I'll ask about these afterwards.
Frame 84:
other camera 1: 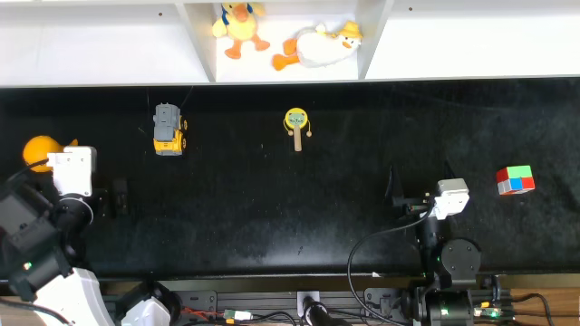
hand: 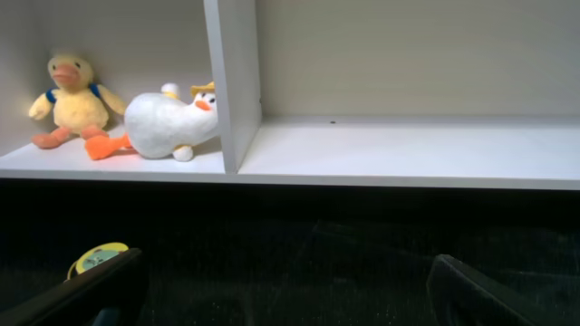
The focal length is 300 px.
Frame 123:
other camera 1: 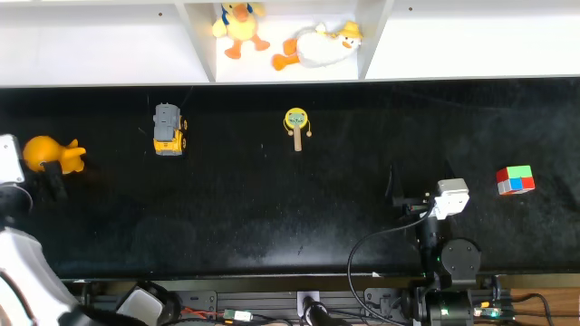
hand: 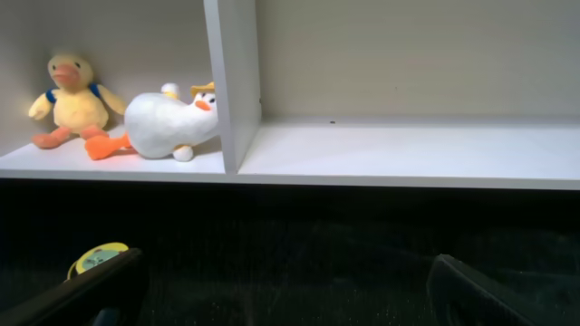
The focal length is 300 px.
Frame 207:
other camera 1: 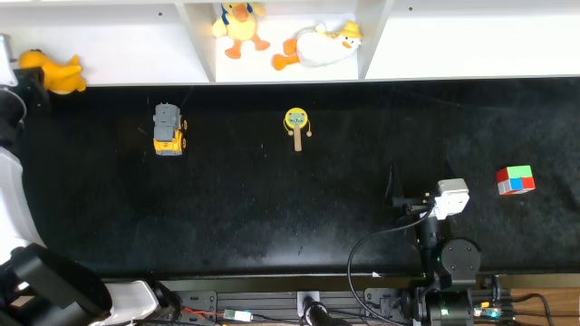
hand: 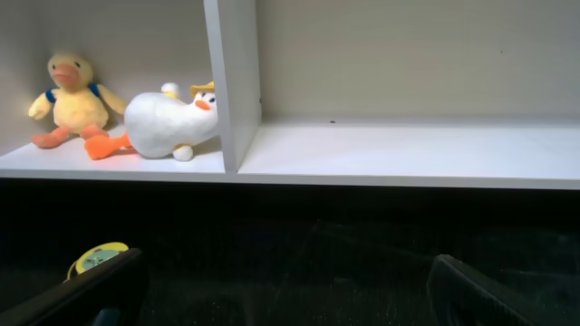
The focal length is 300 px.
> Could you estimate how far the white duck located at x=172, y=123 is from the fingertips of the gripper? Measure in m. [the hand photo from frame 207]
0.280 m in a straight line.
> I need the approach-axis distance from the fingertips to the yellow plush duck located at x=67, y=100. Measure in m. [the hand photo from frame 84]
Estimated 0.315 m.
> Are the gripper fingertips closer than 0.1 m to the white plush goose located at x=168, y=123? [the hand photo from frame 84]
No.
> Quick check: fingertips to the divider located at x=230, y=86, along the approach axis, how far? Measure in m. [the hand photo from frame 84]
About 0.220 m along the axis.
